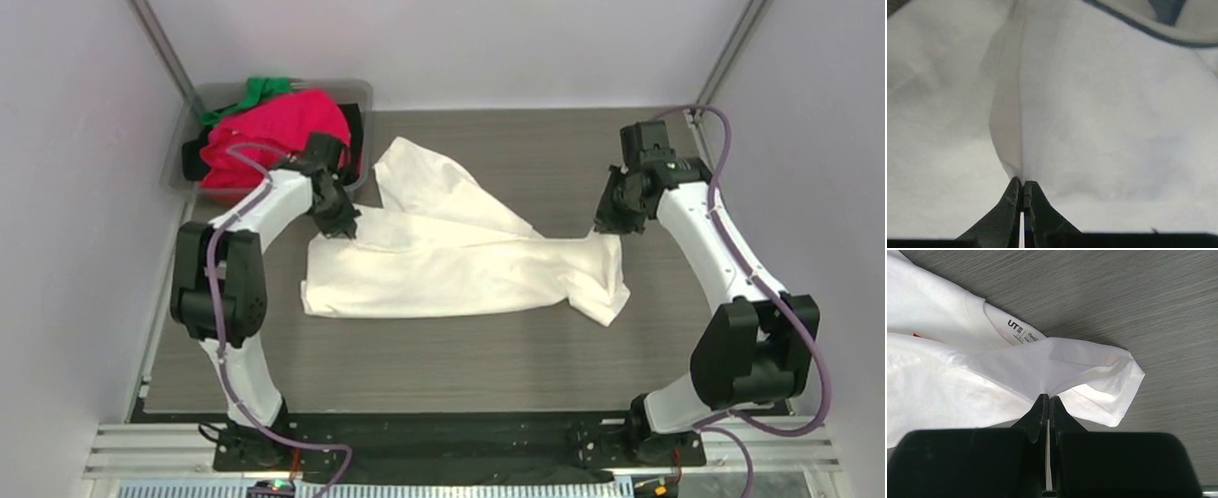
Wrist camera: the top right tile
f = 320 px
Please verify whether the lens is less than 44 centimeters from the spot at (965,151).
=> Yep
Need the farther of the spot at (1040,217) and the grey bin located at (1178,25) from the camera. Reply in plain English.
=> Comparing how far the spot at (1040,217) and the grey bin located at (1178,25) are from the camera, the farther is the grey bin located at (1178,25).
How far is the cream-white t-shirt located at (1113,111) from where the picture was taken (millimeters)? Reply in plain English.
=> In this image, the depth of the cream-white t-shirt located at (1113,111) is roughly 192 millimeters.
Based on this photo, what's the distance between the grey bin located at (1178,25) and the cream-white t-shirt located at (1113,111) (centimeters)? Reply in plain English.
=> The cream-white t-shirt located at (1113,111) lies at a distance from the grey bin located at (1178,25) of about 5.7 centimeters.
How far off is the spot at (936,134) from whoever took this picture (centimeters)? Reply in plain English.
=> The range from the camera to the spot at (936,134) is 17.3 centimeters.
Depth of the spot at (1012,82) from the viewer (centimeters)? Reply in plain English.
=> The estimated depth of the spot at (1012,82) from the camera is 17.2 centimeters.
